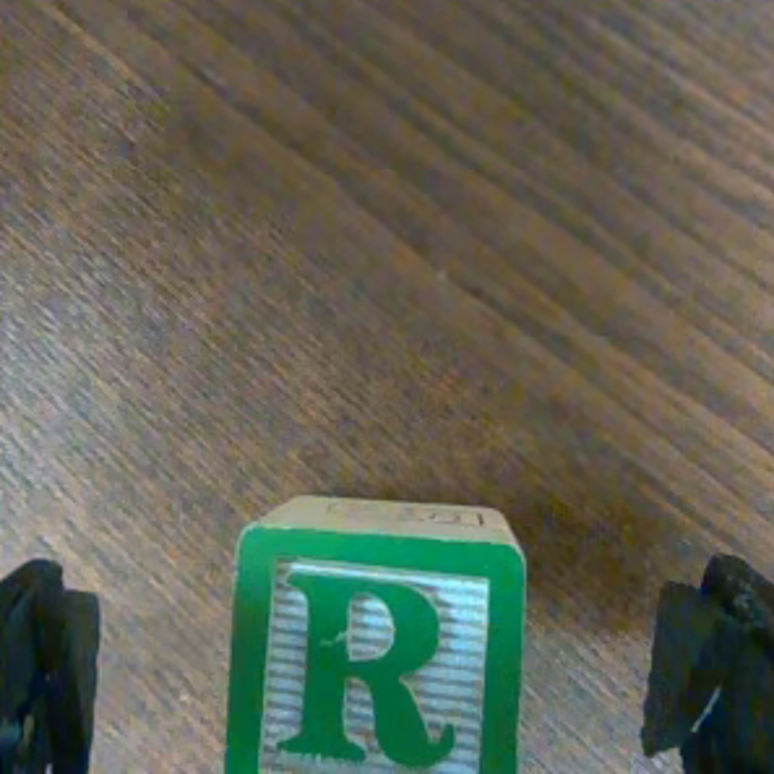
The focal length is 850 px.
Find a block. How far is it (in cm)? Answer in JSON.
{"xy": [379, 600], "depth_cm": 9.0}
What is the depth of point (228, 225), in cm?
12.6
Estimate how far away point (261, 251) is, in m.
0.125
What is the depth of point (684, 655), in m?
0.084
